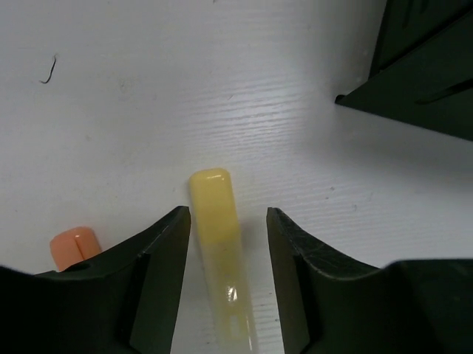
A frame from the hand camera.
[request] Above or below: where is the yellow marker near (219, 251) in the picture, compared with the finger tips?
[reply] Below.
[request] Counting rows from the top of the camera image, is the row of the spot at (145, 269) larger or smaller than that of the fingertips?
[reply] Larger.
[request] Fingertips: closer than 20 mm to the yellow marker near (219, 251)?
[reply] No.
